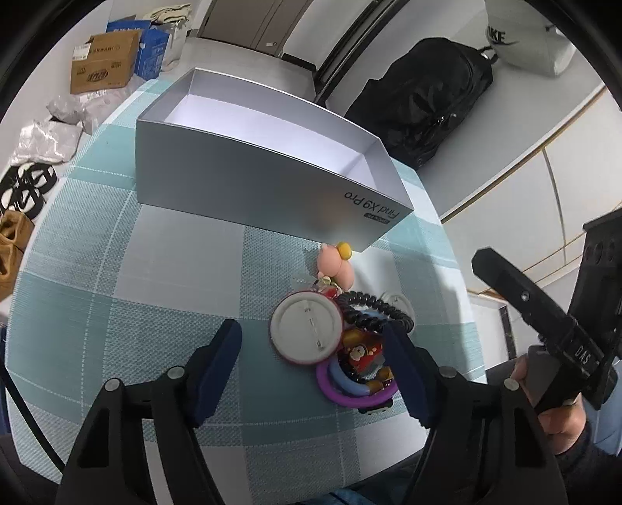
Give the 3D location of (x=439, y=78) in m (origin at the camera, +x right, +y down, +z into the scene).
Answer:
(0.257, -0.372, 0.315)

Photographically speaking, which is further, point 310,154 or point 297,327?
point 310,154

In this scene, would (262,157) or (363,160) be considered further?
(363,160)

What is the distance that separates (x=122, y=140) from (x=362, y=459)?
0.294 metres

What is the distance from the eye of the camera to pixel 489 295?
107.6 cm

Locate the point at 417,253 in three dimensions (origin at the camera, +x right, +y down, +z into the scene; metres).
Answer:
(0.120, -0.013, 0.249)

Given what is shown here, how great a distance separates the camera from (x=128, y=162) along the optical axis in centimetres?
12.7

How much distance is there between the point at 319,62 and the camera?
1662 millimetres

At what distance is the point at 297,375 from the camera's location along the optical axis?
126mm

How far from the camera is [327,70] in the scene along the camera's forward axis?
1493 mm

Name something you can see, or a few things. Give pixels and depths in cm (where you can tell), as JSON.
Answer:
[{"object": "open grey box", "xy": [249, 171], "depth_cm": 11.6}, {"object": "pink doll charm", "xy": [334, 268], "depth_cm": 15.5}, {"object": "white round badge", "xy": [307, 330], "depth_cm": 12.7}, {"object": "black bead bracelet", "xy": [369, 311]}, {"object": "purple ring", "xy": [350, 392]}]

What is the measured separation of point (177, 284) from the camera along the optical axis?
0.117 metres

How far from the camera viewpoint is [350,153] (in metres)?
0.214

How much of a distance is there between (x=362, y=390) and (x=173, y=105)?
22.1 cm

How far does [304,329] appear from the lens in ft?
0.418

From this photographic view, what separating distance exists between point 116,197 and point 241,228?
0.092 m

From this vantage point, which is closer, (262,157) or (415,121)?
(262,157)

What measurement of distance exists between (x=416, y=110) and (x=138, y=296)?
0.536 m
